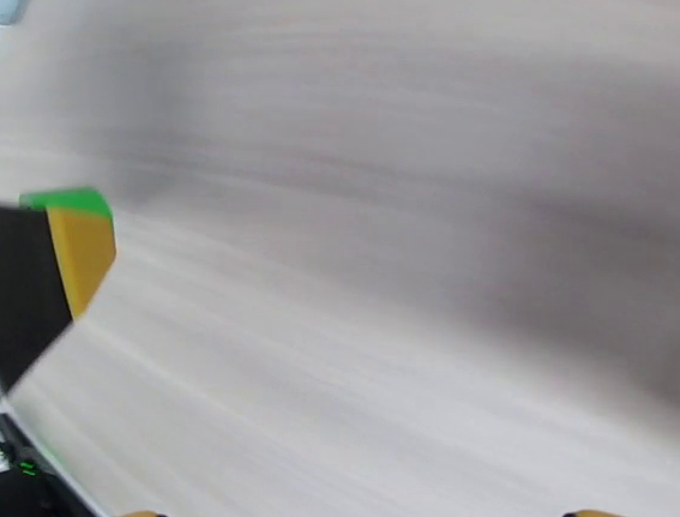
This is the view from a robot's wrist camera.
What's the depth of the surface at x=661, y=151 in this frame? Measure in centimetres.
11 cm

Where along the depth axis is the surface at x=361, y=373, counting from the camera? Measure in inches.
7 in

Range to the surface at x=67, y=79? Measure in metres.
0.28 m

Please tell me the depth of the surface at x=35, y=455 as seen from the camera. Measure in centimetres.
34 cm

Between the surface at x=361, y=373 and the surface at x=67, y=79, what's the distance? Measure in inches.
11 in

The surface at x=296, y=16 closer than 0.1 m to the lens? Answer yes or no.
no

